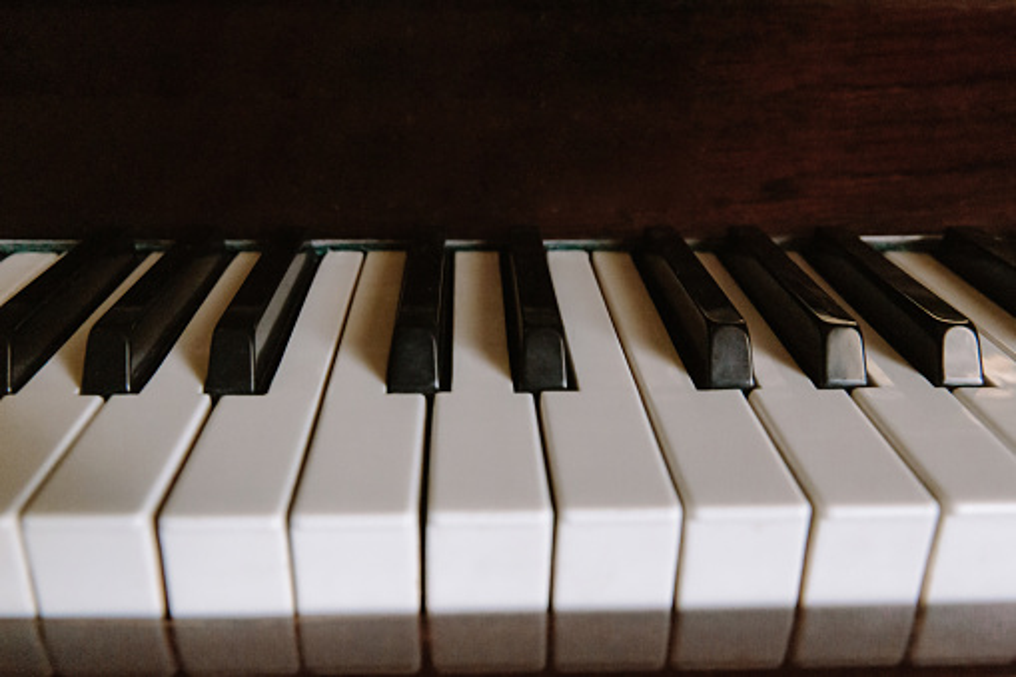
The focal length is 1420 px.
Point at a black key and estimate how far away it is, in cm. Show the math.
Location: (899, 308)
Edges: (815, 234), (981, 380)
Size in pixels = sqrt((981 - 815)^2 + (380 - 234)^2) = 221 px
True size: about 4.2 cm
Depth = focal length * true size / size in pixels = 1420 * 4.2 / 221 = 27.0 cm
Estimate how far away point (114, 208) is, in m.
0.309
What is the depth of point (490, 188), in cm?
31.1
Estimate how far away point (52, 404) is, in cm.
24.2
